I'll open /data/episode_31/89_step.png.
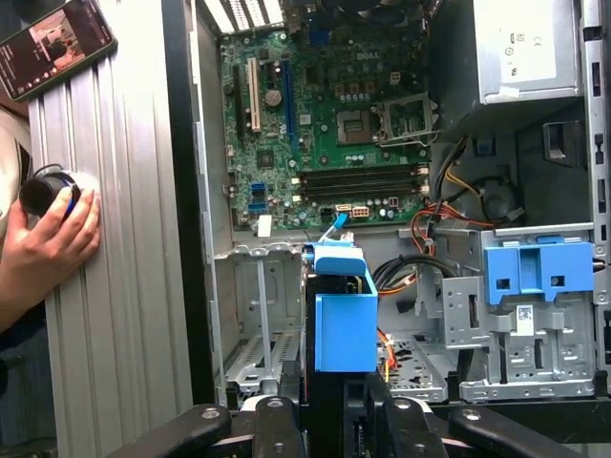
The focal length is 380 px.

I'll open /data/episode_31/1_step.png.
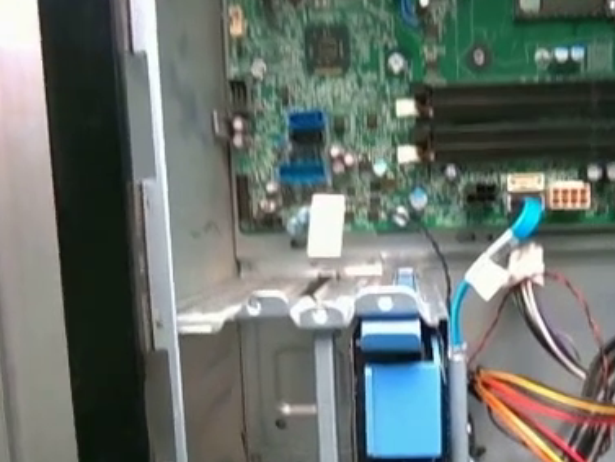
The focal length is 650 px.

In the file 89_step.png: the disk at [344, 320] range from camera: 12 centimetres.
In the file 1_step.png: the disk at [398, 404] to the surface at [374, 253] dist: 15 centimetres.
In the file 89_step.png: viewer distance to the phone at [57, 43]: 49 centimetres.
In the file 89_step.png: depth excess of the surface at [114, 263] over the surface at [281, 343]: 7 centimetres.
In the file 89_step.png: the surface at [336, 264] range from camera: 12 centimetres.
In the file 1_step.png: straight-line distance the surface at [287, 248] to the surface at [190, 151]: 8 centimetres.
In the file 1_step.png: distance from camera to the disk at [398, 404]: 18 centimetres.
